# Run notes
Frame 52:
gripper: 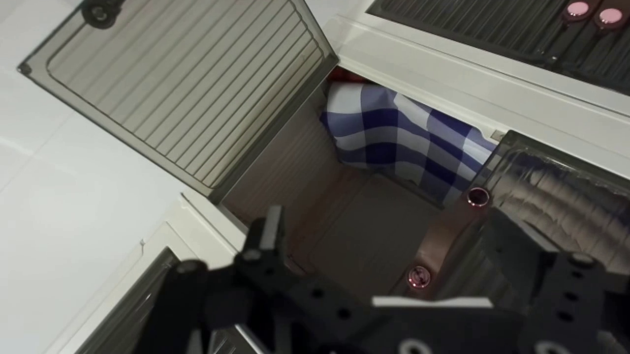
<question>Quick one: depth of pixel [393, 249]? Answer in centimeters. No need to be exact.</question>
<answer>Approx. 58 cm.</answer>
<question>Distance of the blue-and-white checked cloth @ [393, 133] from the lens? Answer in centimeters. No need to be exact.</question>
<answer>Approx. 47 cm.</answer>
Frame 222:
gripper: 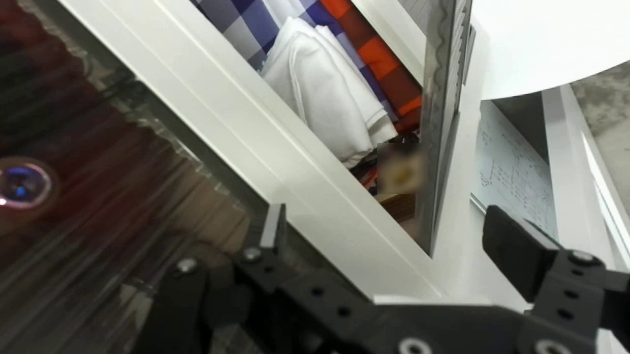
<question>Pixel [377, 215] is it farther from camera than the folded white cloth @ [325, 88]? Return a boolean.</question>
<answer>False</answer>
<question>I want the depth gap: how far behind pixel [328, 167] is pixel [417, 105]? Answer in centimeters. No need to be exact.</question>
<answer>Approx. 19 cm.</answer>
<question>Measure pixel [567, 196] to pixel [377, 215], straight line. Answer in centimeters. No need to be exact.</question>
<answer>Approx. 64 cm.</answer>
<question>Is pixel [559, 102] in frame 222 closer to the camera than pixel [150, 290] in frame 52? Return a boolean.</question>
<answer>False</answer>
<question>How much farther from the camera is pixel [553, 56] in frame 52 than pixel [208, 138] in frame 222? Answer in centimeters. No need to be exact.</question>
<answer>14 cm.</answer>
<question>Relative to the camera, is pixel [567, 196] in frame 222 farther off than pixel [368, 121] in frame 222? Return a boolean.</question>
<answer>True</answer>
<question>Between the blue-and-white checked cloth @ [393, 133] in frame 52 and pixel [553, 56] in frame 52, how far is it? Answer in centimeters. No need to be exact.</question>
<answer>Approx. 20 cm.</answer>
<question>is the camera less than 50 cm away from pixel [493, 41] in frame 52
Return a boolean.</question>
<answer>True</answer>
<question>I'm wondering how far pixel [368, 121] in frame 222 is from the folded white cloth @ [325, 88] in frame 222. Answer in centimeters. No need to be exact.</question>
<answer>Approx. 6 cm.</answer>
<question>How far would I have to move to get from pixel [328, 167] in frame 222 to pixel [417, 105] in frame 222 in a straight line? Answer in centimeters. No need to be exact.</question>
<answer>Approx. 23 cm.</answer>
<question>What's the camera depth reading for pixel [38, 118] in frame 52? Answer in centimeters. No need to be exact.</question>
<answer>Approx. 28 cm.</answer>
